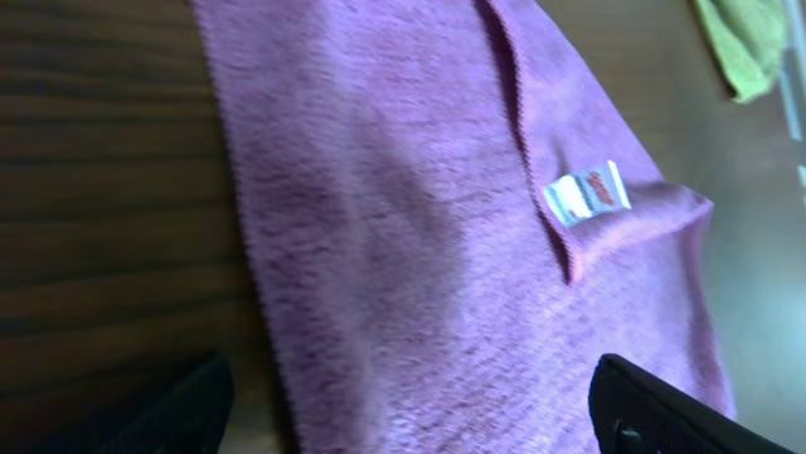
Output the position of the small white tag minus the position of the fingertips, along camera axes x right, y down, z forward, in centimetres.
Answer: 8.3, -4.9, 9.1
